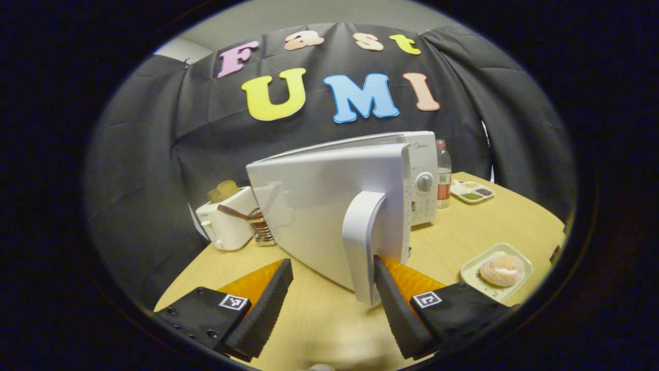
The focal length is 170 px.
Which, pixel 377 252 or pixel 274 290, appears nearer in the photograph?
pixel 274 290

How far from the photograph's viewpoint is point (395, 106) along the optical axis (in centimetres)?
73.1

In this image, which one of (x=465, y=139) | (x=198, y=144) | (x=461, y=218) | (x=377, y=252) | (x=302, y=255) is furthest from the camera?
(x=465, y=139)

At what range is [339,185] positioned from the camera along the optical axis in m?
0.14

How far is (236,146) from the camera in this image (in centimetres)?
68.4

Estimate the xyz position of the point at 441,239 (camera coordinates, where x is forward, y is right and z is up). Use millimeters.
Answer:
(310, 270, -142)

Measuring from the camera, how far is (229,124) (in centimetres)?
65.8

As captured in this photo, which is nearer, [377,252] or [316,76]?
[377,252]

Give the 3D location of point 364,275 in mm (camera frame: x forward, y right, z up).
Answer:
(118, 29, -83)

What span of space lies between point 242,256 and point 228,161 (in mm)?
530

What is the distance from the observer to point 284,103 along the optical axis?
0.70 metres

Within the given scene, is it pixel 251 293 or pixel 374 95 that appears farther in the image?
pixel 374 95

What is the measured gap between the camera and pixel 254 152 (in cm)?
70.6

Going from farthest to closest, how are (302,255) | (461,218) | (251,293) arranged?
(461,218) → (302,255) → (251,293)

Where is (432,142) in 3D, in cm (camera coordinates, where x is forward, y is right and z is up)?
(29.6, 22.5, 11.1)

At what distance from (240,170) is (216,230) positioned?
399 mm

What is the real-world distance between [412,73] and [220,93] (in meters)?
1.15

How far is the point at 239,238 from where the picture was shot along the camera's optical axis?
439mm

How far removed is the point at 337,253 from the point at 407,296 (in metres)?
0.12

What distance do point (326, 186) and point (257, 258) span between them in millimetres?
384

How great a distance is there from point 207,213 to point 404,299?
0.50 m

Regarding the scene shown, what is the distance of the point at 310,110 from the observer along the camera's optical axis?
71.4 centimetres

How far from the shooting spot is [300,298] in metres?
0.24
